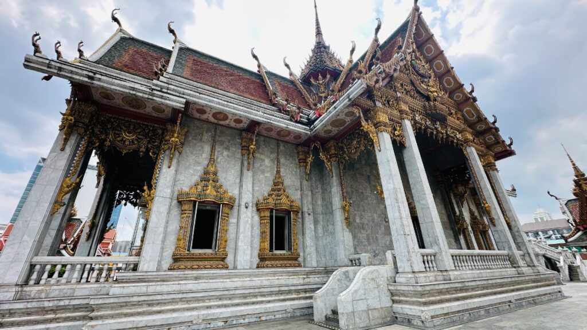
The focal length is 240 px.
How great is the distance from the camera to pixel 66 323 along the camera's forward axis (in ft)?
16.1

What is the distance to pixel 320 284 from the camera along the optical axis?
7.37 meters

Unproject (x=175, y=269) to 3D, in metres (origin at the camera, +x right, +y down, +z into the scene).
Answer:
(-3.08, 2.72, 6.26)

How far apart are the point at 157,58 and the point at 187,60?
110cm

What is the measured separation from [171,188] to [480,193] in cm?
1106

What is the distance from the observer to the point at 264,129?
349 inches

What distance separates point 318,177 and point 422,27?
7.51 meters

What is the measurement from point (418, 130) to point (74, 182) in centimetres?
1147

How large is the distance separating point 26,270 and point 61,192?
1.74 meters

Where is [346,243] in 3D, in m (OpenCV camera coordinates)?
(1.82, 2.70, 8.25)

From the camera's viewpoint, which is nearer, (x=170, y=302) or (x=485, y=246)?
(x=170, y=302)

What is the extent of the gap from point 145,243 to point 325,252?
221 inches

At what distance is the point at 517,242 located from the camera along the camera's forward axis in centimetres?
898

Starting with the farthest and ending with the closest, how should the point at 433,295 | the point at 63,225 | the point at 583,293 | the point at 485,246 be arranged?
the point at 485,246 → the point at 583,293 → the point at 63,225 → the point at 433,295

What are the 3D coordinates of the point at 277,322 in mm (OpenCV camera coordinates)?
(-395, 3818, 5812)

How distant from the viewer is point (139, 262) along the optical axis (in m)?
5.98

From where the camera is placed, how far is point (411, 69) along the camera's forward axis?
945 cm

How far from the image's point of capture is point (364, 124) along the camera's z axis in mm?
7445

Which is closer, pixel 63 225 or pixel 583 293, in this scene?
pixel 63 225

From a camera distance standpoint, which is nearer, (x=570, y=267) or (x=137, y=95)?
(x=137, y=95)

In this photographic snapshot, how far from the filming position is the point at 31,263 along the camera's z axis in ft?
17.1

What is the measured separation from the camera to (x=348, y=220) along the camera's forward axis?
864cm

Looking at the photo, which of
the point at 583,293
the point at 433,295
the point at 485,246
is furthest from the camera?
the point at 485,246
